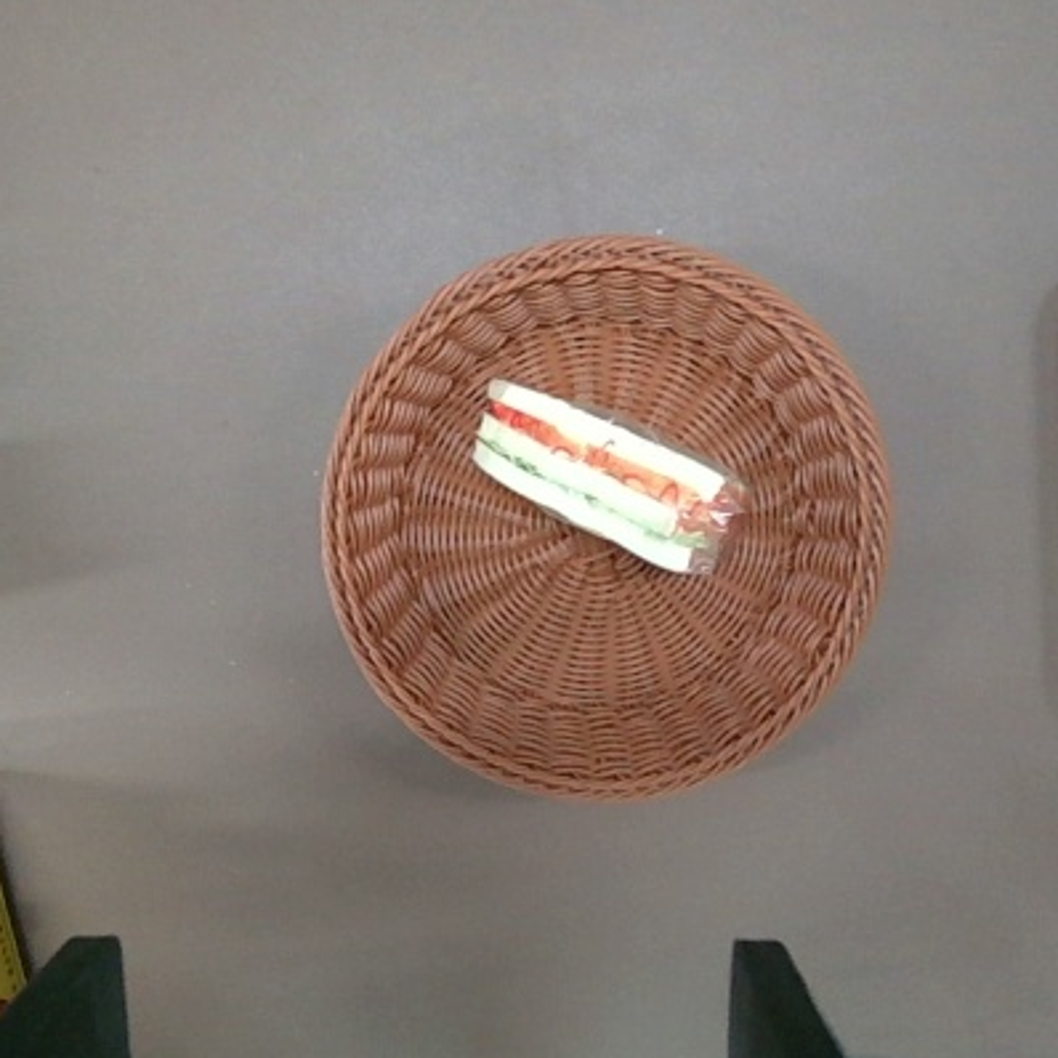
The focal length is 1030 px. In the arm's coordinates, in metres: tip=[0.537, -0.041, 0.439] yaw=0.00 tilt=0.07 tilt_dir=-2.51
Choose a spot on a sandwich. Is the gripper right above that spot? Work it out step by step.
Sandwich: at (604, 477)
Going straight down, the gripper lands at: (526, 564)
Gap right in the image ≈ 0.040 m
Gap up in the image ≈ 0.054 m
Image right, in the arm's axes = (cos(yaw), sin(yaw)) = (cos(0.00), sin(0.00)) = (1.000, 0.000)
Image up, in the arm's axes = (-sin(yaw), cos(yaw)) = (0.000, 1.000)
Move = gap right · image right + gap up · image up = 0.040 · (1.000, 0.000) + 0.054 · (0.000, 1.000) = (0.040, 0.054) m
Goal = tip + move = (0.537, -0.041) + (0.040, 0.054) = (0.577, 0.013) m
Length of the move = √(0.040² + 0.054²) = 0.067 m
Lined up (within 0.02 m)? 0.067 ≥ 0.02, so no
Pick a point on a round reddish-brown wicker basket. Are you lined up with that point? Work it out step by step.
Round reddish-brown wicker basket: at (455, 695)
Going straight down, the gripper lands at: (526, 564)
Gap right in the image ≈ -0.040 m
Gap up in the image ≈ -0.072 m
Image right, in the arm's axes = (cos(yaw), sin(yaw)) = (cos(0.00), sin(0.00)) = (1.000, 0.000)
Image up, in the arm's axes = (-sin(yaw), cos(yaw)) = (0.000, 1.000)
Move = gap right · image right + gap up · image up = -0.040 · (1.000, 0.000) + (-0.072) · (0.000, 1.000) = (-0.040, -0.072) m
Goal = tip + move = (0.537, -0.041) + (-0.040, -0.072) = (0.497, -0.113) m
Length of the move = √((-0.040)² + (-0.072)²) = 0.082 m
Lined up (within 0.02 m)? 0.082 ≥ 0.02, so no
